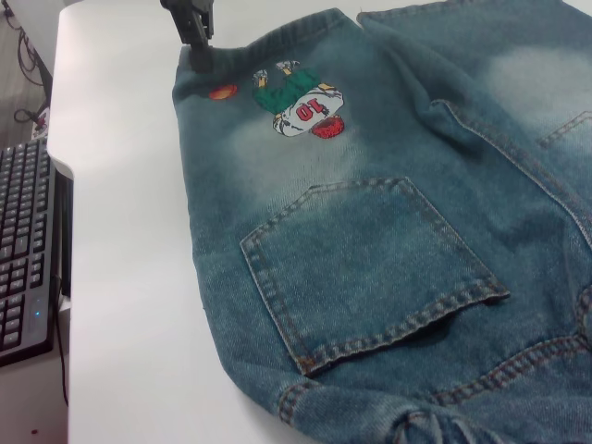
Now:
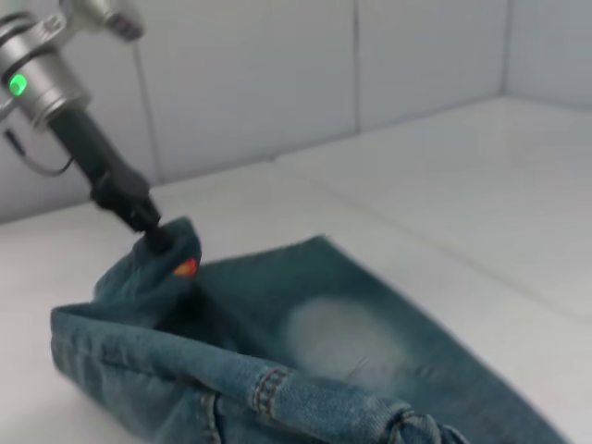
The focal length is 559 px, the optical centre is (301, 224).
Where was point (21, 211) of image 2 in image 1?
out of view
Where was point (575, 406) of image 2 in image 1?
out of view
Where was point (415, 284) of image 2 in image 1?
out of view
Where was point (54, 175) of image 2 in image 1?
out of view
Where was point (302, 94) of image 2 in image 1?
out of view
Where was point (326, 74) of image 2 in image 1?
out of view
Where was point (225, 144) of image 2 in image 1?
out of view
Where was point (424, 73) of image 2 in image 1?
out of view
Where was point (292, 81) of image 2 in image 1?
out of view
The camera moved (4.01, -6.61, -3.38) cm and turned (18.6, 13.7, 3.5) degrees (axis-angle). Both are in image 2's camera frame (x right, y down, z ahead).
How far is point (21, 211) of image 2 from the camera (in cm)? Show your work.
Same point in image 1: out of view, so can't triangulate
Estimated depth ≈ 85.1 cm
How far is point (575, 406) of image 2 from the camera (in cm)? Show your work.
Same point in image 1: out of view, so can't triangulate
Estimated depth ≈ 42.1 cm
